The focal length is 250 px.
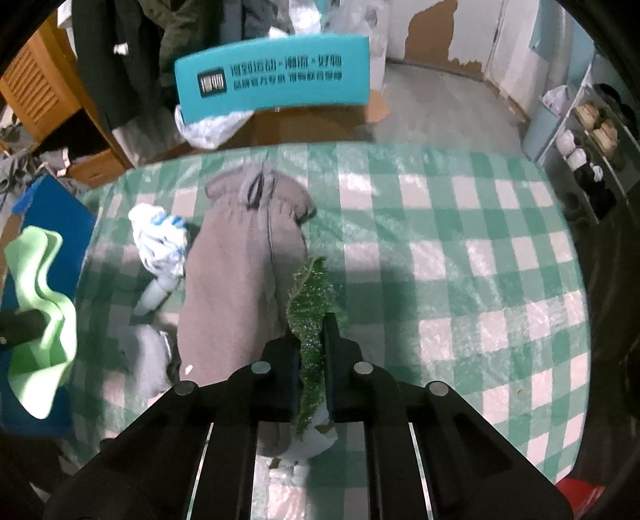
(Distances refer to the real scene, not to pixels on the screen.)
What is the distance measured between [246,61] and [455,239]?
15.96 inches

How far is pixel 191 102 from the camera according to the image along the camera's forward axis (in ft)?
1.141

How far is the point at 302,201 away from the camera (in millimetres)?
189

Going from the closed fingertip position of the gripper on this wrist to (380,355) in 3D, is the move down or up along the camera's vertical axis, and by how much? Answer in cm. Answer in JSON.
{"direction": "down", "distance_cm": 3.9}

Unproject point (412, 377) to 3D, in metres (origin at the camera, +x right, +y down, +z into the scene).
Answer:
(0.081, 0.094, 0.167)

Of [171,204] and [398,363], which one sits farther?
[171,204]

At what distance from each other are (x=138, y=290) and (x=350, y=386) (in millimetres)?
229

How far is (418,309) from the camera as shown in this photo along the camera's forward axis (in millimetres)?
188

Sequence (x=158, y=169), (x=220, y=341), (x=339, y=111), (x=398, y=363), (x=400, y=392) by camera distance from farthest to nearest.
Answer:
(x=339, y=111)
(x=158, y=169)
(x=398, y=363)
(x=220, y=341)
(x=400, y=392)

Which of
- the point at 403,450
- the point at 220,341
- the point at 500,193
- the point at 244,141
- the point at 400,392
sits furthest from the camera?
the point at 244,141

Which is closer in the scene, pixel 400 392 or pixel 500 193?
pixel 400 392

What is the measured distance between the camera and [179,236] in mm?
183

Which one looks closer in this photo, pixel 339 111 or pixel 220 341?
pixel 220 341

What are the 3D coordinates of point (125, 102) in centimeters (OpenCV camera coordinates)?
(-42.8, -36.2, 36.3)

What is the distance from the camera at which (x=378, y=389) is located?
6.6 centimetres

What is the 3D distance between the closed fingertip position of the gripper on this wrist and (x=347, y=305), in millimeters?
74

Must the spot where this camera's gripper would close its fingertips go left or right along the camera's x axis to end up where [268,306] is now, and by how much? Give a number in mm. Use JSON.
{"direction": "left", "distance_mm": 27}

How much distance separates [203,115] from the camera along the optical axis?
37.0 centimetres

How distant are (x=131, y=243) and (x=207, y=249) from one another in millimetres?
131

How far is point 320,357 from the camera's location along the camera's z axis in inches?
3.94

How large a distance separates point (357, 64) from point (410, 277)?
361mm

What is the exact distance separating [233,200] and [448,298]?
0.194 meters

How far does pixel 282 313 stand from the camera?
15.3 centimetres

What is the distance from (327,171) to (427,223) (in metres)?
0.108

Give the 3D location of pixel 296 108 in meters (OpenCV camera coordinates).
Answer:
(-0.023, -0.270, 0.385)

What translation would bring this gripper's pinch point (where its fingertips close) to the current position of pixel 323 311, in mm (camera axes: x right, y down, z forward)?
(5, -12, -19)

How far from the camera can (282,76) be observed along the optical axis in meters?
0.330
